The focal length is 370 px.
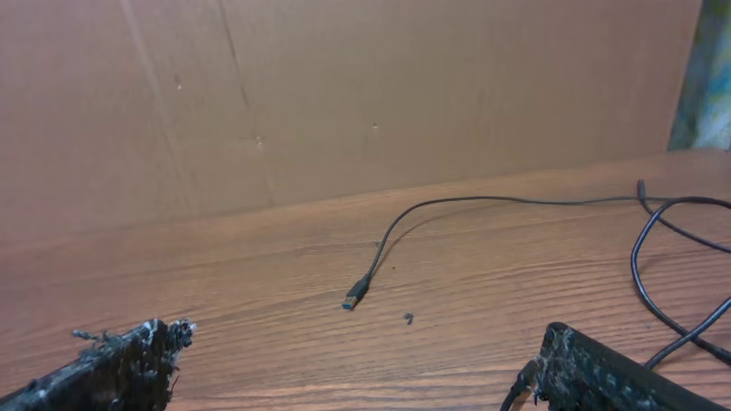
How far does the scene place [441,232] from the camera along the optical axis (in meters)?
0.485

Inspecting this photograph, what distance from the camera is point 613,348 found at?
28.8 cm

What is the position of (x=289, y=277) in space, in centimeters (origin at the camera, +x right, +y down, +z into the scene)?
(-8.8, 9.0, 44.6)

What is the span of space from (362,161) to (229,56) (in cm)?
25.9

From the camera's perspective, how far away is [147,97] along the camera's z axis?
1.906 ft

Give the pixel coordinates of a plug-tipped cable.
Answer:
(359, 289)

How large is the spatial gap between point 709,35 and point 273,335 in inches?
27.99

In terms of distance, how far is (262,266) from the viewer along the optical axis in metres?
0.480

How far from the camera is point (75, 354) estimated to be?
0.382m

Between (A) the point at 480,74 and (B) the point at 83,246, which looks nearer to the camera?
(A) the point at 480,74

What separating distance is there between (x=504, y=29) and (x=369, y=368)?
1.604 ft

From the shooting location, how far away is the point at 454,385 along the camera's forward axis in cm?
28.3

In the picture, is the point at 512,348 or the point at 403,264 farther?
the point at 403,264

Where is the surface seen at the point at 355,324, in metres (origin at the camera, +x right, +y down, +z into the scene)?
(-0.007, 0.117, 0.358)

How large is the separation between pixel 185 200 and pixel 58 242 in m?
0.248

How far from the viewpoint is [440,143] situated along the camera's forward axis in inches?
23.64

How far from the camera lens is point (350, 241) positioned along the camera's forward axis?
0.502 metres
